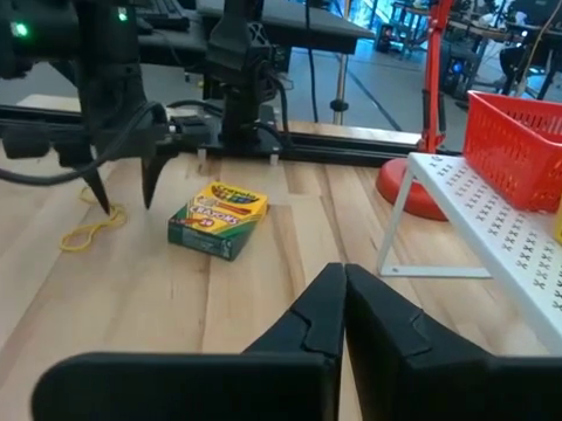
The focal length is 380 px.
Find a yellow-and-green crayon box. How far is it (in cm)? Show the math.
Position in the image: (213, 223)
Endpoints: (181, 207), (253, 229)
Span in pixels = √((253 − 181)² + (229 − 207)²) = 75 px
Real span ≈ 7.9 cm
Distance from the camera = focal length × real span ÷ span in pixels = 380 × 7.9 ÷ 75 = 40.0 cm
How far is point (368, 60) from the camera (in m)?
5.041
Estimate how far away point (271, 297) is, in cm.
35.3
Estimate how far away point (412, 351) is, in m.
0.059
